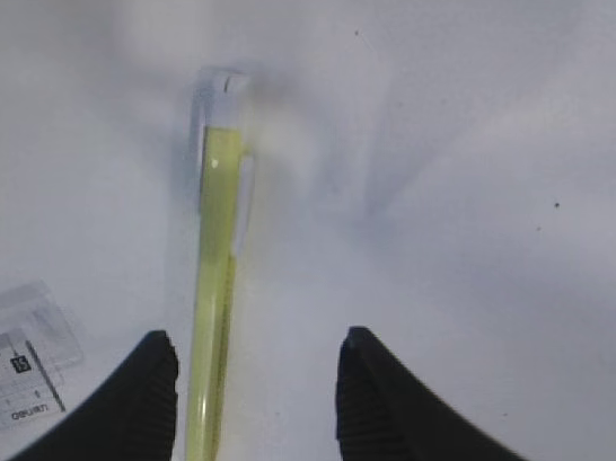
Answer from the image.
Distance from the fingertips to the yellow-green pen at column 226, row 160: 4 centimeters.
